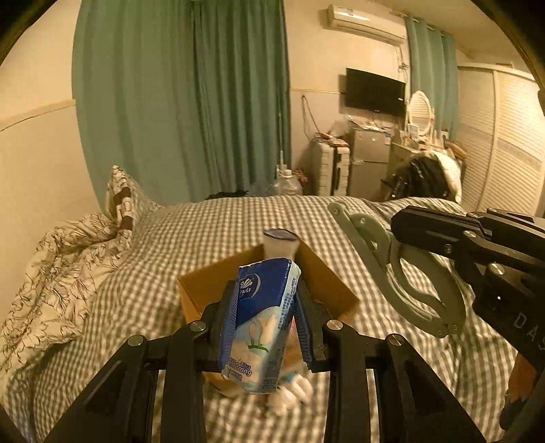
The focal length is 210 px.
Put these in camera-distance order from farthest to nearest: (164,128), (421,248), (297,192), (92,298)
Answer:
(297,192), (164,128), (92,298), (421,248)

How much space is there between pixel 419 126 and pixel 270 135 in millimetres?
1762

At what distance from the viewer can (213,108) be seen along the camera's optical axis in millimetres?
1843

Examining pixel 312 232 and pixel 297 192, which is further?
pixel 297 192

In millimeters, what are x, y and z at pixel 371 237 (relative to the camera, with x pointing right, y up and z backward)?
(69, -2, -123)

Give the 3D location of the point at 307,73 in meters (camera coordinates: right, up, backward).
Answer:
(0.430, 1.597, -1.617)

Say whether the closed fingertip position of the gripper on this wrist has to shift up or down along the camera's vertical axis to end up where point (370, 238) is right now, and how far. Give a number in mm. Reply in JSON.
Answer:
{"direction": "up", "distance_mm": 32}

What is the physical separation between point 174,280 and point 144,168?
2.964 ft

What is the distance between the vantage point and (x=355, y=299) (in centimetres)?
25.2

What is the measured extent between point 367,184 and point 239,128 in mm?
1406

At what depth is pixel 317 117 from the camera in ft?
6.091

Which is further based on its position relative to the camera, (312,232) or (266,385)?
(312,232)

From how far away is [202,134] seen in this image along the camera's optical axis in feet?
6.428

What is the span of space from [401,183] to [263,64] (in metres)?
1.710

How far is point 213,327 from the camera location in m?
0.078

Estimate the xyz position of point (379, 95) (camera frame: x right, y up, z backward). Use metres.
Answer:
(1.194, 1.443, -1.590)

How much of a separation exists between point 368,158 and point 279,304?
78.41 inches

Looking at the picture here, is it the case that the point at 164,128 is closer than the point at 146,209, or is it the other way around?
the point at 146,209

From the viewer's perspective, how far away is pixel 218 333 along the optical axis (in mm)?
75

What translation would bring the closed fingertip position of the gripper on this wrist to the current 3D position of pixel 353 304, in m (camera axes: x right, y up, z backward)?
(0.120, -0.062, -0.126)

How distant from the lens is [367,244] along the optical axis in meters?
0.127

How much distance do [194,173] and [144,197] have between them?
1203mm

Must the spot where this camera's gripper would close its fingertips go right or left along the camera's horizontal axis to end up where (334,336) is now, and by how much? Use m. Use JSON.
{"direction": "right", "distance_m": 0.027}

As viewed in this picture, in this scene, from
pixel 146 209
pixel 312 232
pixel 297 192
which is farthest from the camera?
pixel 297 192

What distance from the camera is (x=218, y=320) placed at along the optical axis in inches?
3.22

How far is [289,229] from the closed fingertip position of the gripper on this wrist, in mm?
414

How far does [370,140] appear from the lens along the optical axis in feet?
5.254
